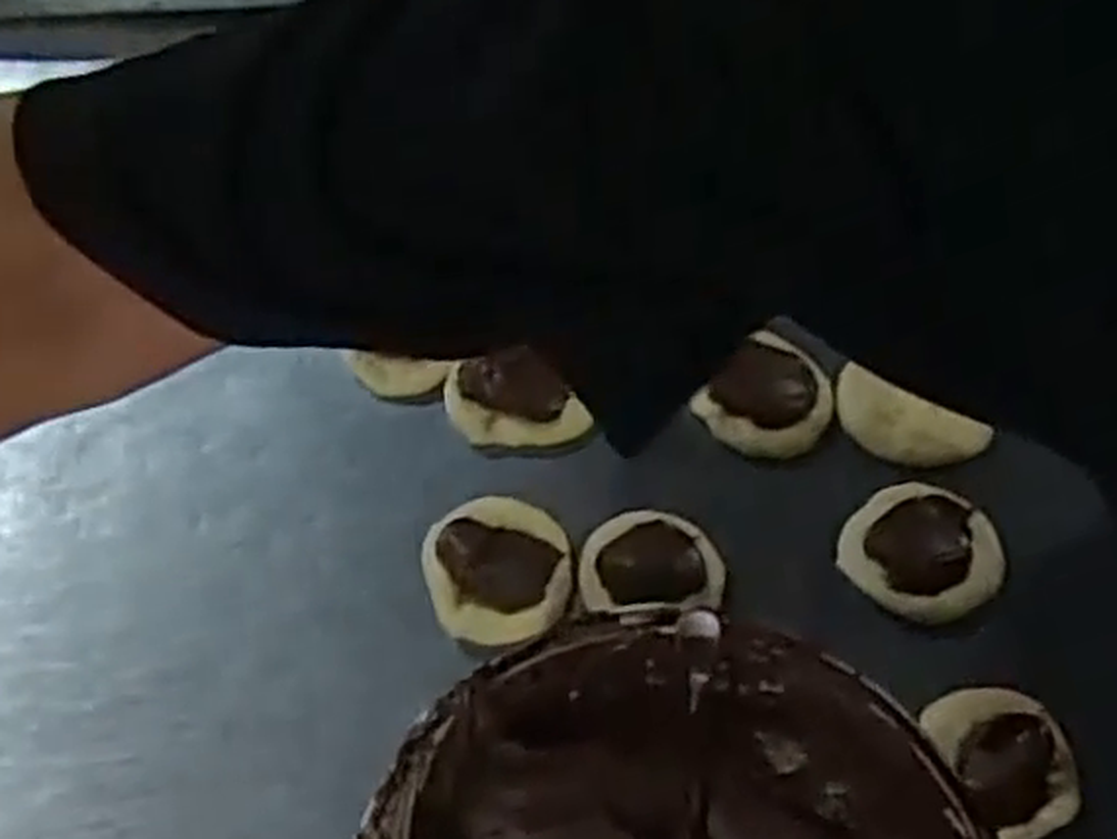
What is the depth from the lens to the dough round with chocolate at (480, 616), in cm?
60.2
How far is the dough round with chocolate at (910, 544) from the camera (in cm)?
60.4
